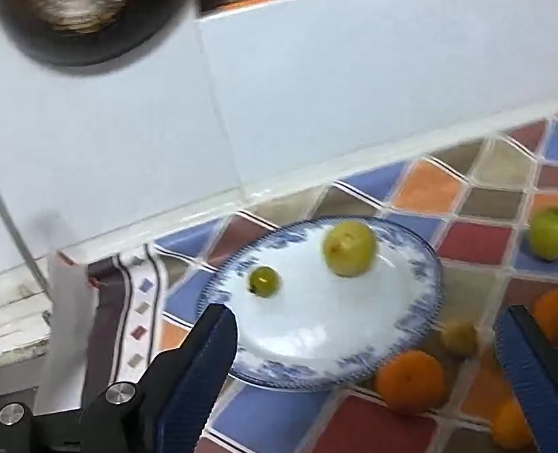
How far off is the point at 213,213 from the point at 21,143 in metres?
0.233

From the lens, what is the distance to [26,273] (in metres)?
0.447

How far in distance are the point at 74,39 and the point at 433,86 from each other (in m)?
0.393

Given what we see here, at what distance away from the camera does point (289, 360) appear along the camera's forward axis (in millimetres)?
305

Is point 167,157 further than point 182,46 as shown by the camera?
Yes

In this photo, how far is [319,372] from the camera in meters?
0.280

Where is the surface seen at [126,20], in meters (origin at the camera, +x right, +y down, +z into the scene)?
(-0.145, -0.179, 0.327)

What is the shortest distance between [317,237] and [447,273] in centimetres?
14.1

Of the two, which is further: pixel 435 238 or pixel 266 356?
pixel 435 238

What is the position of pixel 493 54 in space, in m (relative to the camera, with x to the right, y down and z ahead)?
(0.261, -0.217, 0.439)

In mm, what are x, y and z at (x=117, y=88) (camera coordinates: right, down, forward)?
(-168, -133, 383)

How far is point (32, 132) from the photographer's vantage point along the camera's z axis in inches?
15.07

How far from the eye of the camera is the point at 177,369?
0.090m

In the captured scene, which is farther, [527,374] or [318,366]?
[318,366]

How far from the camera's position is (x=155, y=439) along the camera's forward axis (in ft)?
0.236

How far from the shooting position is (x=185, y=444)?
79 millimetres

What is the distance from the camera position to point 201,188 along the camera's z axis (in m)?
0.452

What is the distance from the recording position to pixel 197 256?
450mm

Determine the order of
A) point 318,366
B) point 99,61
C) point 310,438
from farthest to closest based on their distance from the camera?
point 99,61, point 318,366, point 310,438

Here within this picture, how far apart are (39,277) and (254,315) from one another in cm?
21.4

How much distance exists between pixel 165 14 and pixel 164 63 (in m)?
0.051

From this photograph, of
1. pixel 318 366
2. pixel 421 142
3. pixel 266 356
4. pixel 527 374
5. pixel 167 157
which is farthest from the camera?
pixel 421 142

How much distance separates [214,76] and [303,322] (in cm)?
25.1
